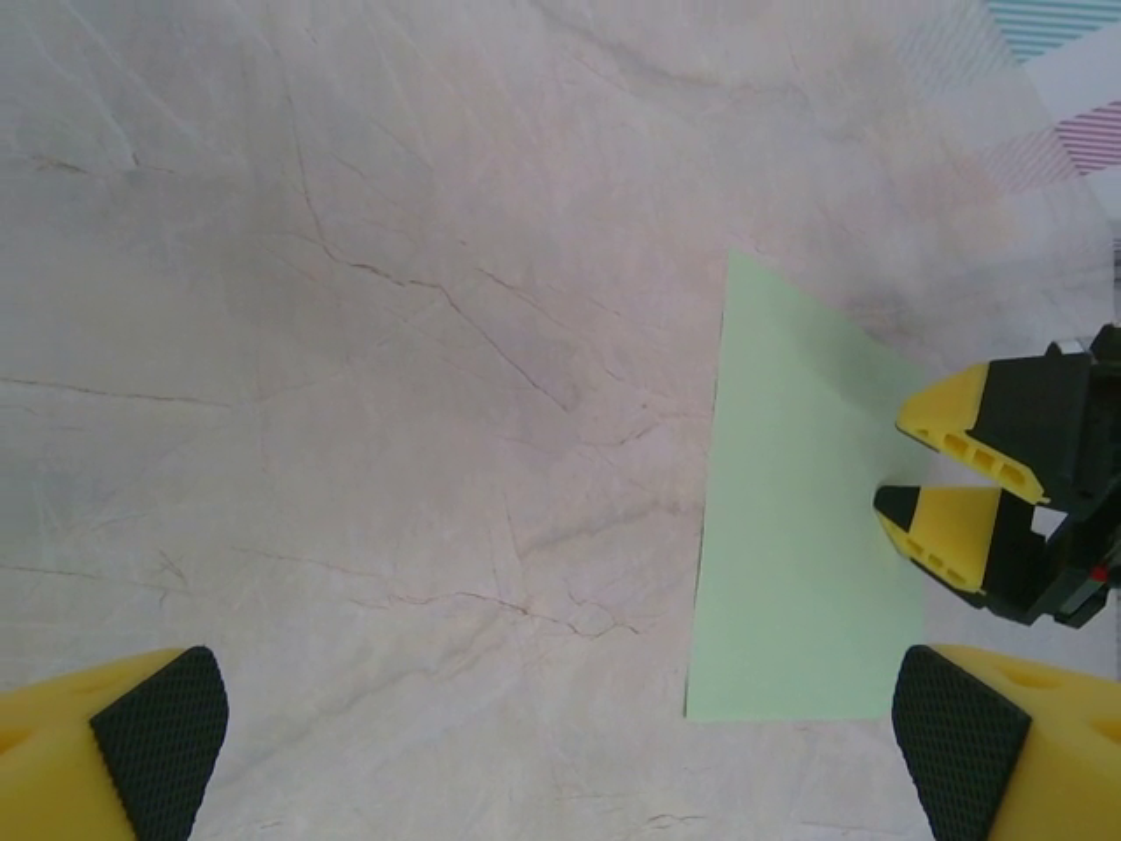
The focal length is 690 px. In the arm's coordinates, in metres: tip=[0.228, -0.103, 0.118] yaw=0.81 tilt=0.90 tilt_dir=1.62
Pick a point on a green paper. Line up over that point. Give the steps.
Green paper: pixel (808, 621)
Going straight down, the gripper lands at: (284, 613)
Error right in the picture ≈ 0.237 m
Error up in the picture ≈ -0.023 m
Picture right, in the arm's axes = (cos(yaw), sin(yaw)) = (cos(0.81), sin(0.81)) = (0.689, 0.724)
Picture up, in the arm's axes = (-sin(yaw), cos(yaw)) = (-0.724, 0.689)
Move = error right · picture right + error up · picture up = 0.237 · (0.689, 0.724) + (-0.023) · (-0.724, 0.689) = (0.180, 0.156) m
Goal = tip + move = (0.228, -0.103) + (0.180, 0.156) = (0.408, 0.053) m
Length of the move = √(0.180² + 0.156²) = 0.238 m
Lined up already (within 0.02 m)? 0.238 ≥ 0.02, so no
